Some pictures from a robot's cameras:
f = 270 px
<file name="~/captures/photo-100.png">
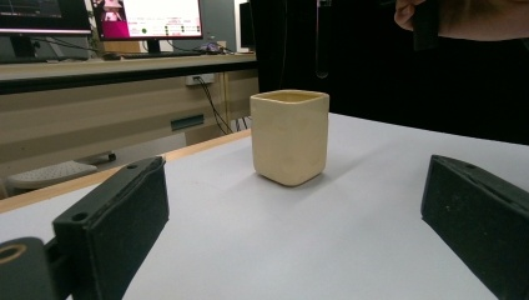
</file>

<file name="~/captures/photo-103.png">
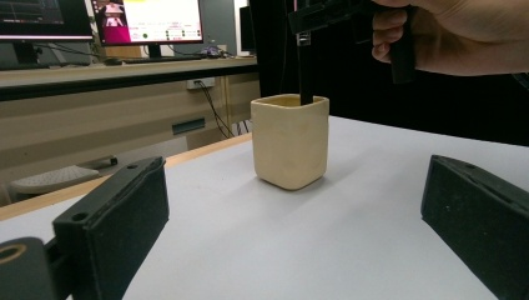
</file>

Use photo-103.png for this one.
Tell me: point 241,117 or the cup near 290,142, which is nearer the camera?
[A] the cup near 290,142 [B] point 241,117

A

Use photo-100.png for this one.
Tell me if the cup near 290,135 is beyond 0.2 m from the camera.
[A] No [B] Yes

B

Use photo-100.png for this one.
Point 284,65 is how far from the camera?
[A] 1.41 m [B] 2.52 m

A

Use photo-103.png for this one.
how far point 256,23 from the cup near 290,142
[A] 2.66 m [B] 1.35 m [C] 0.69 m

B

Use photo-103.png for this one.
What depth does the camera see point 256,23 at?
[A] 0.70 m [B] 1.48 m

B

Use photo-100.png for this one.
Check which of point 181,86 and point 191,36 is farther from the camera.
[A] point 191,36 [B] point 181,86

A

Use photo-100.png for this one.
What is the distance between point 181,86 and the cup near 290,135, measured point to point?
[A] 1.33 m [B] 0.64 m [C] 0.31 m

A

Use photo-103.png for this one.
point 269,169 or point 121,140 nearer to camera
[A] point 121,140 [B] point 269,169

B

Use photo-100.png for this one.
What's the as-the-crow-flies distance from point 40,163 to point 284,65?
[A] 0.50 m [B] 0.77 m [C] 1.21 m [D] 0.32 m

C

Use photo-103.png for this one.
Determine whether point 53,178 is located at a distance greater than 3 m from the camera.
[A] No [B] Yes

A

